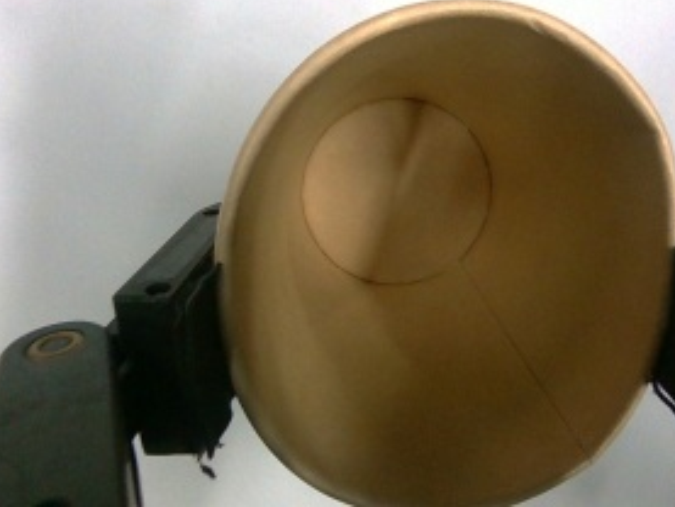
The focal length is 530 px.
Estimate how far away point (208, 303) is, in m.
0.072
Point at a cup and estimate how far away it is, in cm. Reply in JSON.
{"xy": [447, 252], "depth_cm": 15.4}
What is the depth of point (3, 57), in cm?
16.7
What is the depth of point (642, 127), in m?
0.075
